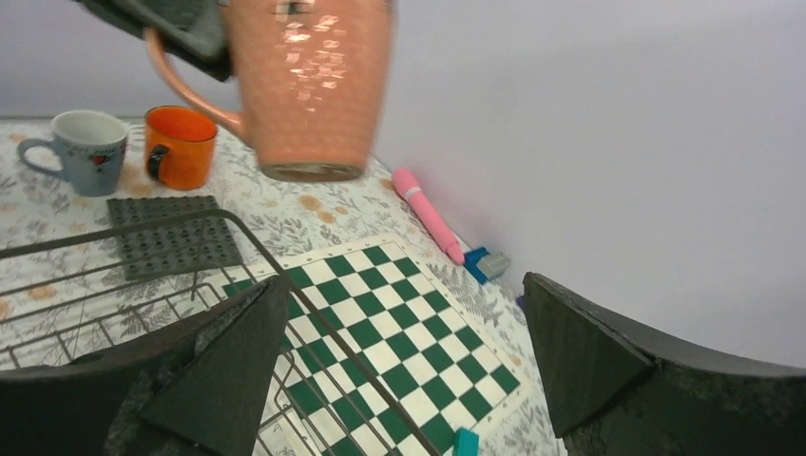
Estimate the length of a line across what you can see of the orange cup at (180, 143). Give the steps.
Real span ≈ 11.7 cm
Edge pixels: (179, 189), (181, 107)
Span in the image = sqrt((181 - 179)^2 + (189 - 107)^2) = 82 px
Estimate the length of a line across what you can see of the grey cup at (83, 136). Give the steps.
Real span ≈ 9.1 cm
Edge pixels: (61, 178), (98, 111)
Span in the image = sqrt((98 - 61)^2 + (178 - 111)^2) = 77 px
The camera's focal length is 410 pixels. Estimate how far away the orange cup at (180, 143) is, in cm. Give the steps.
Distance from the camera = focal length * real span / span in the image = 410 * 11.7 / 82 = 58.5 cm
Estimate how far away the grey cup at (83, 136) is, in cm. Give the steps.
Distance from the camera = focal length * real span / span in the image = 410 * 9.1 / 77 = 48.5 cm
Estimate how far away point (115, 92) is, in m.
0.685
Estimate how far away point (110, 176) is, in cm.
49.2
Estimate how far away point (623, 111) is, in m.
0.572
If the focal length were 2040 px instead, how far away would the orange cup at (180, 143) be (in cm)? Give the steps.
Distance from the camera = focal length * real span / span in the image = 2040 * 11.7 / 82 = 291.1 cm
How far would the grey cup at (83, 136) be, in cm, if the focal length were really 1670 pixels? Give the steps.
Distance from the camera = focal length * real span / span in the image = 1670 * 9.1 / 77 = 197.4 cm
